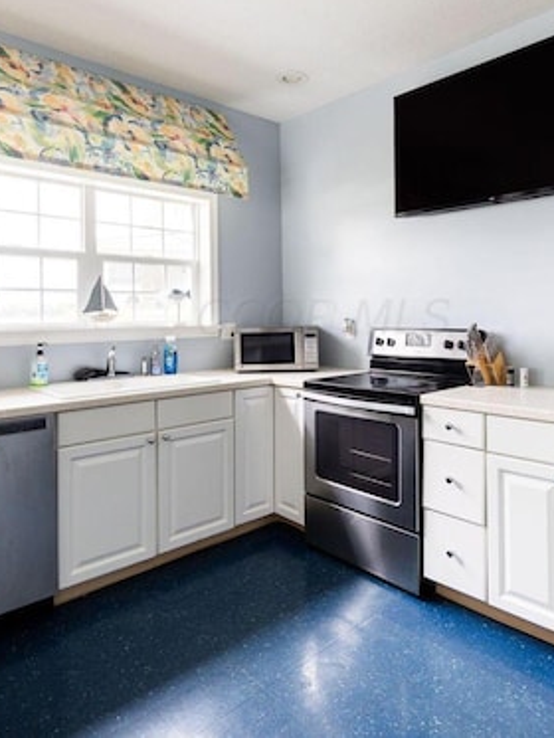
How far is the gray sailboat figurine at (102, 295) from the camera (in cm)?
278.9
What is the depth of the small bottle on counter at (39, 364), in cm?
264.5
